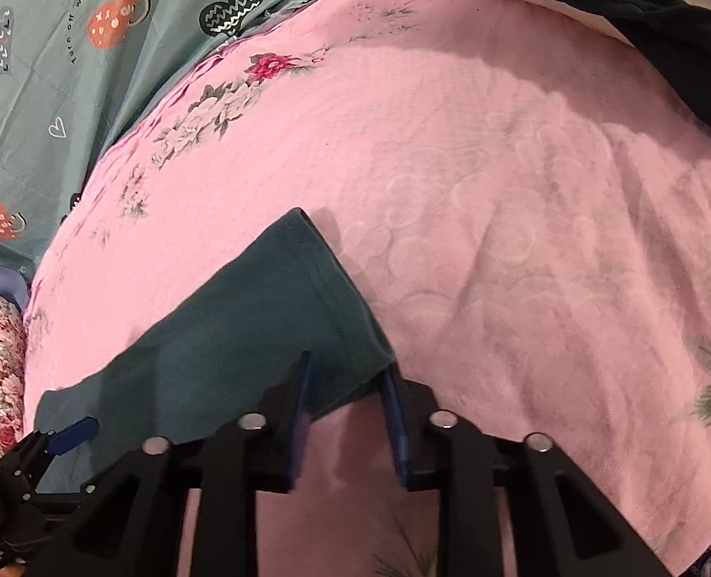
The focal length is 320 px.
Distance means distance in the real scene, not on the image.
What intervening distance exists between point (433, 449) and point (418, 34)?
38.2 cm

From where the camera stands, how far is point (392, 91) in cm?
22.2

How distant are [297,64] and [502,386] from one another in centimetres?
39.0

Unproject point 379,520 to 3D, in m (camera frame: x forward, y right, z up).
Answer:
(0.094, 0.009, -0.085)

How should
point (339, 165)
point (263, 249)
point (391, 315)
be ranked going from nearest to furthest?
1. point (391, 315)
2. point (263, 249)
3. point (339, 165)

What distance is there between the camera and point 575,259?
10.7 cm

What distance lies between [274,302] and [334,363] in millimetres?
48

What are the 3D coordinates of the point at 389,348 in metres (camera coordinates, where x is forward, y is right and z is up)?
(0.121, 0.013, -0.023)

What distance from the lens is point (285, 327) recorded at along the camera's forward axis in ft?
0.488

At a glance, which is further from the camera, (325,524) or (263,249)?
(263,249)

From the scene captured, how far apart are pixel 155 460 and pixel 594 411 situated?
128 mm

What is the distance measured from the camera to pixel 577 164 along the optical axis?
0.131 meters

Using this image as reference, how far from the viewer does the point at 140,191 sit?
0.350 m

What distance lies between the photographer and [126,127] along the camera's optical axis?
45.4 cm

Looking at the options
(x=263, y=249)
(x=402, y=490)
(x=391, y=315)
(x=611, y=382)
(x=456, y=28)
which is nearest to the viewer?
(x=611, y=382)

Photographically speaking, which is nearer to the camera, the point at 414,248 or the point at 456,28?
the point at 414,248

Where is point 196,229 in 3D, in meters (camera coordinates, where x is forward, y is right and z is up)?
(0.239, -0.131, 0.049)

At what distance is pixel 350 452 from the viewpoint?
0.373 feet

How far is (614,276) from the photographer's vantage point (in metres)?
0.095

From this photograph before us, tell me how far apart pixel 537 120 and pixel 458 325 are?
14.6cm

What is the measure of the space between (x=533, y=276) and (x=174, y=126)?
0.505 metres

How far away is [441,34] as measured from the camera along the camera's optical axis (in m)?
0.253
